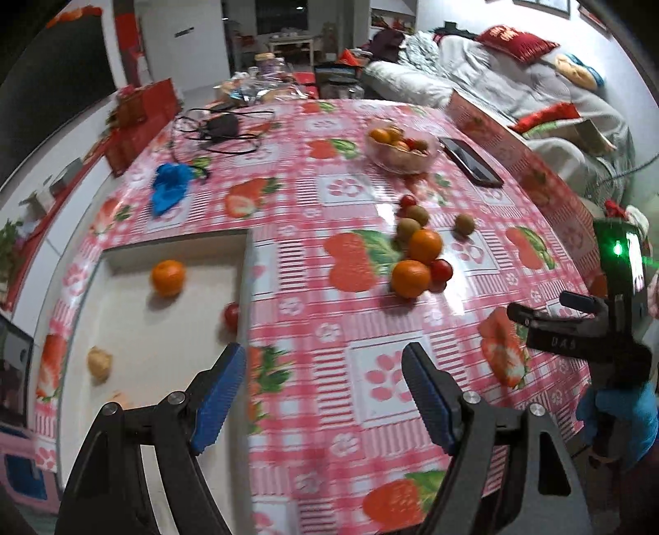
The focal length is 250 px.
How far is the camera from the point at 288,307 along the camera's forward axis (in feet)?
0.719

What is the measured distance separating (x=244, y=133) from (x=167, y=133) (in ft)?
0.669

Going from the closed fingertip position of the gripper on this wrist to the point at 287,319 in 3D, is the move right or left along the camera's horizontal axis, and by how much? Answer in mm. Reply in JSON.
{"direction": "left", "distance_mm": 30}

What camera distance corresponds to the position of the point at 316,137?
408mm

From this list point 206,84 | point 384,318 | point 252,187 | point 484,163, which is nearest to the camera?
point 384,318

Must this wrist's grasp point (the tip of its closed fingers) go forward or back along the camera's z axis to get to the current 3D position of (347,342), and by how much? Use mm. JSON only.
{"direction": "forward", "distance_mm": 71}

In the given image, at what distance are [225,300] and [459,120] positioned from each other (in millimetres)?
684

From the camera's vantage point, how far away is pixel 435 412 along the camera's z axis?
72mm

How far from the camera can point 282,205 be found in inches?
11.63

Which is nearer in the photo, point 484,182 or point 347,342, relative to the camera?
point 347,342

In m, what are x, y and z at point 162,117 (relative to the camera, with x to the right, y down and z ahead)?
(-1.562, -1.594, 1.703)

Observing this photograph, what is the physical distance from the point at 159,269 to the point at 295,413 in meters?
0.176

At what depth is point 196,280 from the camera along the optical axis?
23.2cm

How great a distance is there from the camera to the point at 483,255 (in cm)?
25.4

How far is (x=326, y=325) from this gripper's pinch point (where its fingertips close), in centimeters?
8.0

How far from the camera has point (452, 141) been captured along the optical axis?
1.338 feet

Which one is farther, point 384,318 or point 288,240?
point 288,240

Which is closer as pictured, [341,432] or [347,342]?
[341,432]

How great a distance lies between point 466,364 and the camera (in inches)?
7.28

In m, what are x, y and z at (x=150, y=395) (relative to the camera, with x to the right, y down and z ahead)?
(-0.150, 0.099, 0.166)

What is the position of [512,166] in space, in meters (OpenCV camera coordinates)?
(0.386, -0.232, 0.368)

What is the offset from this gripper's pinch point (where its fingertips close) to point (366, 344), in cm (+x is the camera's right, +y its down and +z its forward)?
(3.6, 1.7, 7.0)

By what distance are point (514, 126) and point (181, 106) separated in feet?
10.305

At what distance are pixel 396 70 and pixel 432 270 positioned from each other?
219.0 centimetres

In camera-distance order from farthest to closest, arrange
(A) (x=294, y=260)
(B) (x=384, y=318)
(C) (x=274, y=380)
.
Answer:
(A) (x=294, y=260), (B) (x=384, y=318), (C) (x=274, y=380)

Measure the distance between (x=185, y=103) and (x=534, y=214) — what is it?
3.848m

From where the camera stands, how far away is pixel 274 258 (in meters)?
0.249
